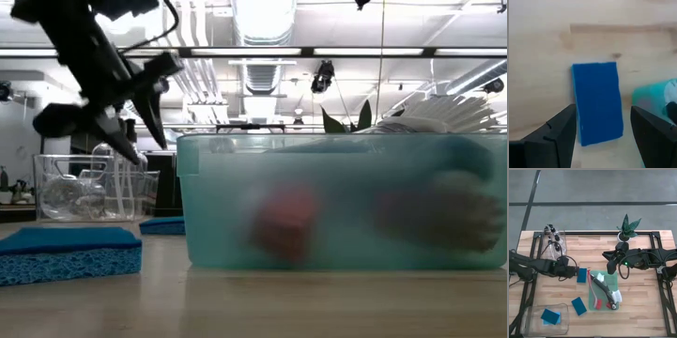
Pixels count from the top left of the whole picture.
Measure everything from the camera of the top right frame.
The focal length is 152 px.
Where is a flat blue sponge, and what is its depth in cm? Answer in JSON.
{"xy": [597, 102], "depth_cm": 20.5}
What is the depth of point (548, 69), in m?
0.19
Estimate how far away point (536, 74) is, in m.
0.18
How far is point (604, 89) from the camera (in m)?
0.21
